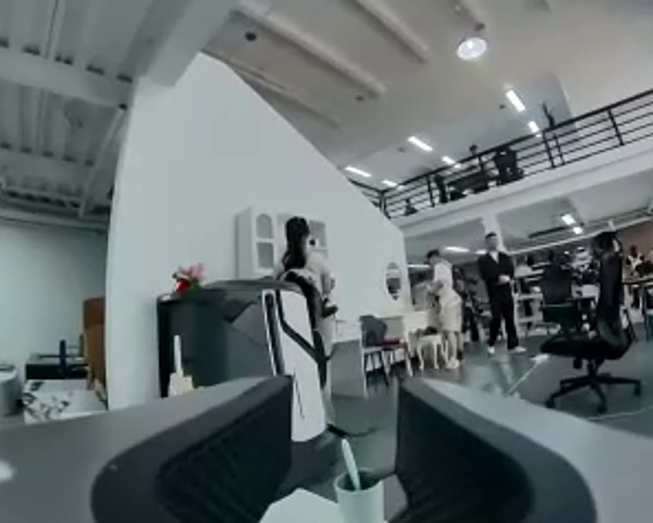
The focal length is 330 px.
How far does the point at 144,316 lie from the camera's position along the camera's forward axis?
1.63 meters

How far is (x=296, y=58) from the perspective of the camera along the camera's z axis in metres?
5.62

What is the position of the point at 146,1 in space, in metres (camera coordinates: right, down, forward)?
(-1.010, -1.371, 1.377)

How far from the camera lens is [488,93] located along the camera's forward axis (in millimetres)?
5388

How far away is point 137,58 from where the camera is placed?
1.80m

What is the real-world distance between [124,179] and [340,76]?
580.5 cm

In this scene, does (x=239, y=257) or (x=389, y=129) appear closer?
(x=239, y=257)

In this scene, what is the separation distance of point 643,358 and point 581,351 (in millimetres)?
1136

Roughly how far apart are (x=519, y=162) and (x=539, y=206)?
944 millimetres

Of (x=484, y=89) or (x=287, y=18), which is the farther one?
(x=484, y=89)

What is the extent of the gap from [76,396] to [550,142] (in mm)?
6849

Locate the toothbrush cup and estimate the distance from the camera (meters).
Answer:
[356, 508], 0.475 meters

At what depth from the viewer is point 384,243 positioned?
4416mm

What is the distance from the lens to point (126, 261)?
1613 mm

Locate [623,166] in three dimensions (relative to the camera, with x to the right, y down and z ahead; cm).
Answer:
(440.5, -128.8, 377.0)

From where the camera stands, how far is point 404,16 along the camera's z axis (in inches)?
195.18

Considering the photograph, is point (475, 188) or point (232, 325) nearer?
point (232, 325)

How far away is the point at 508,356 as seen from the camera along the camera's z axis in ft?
11.97
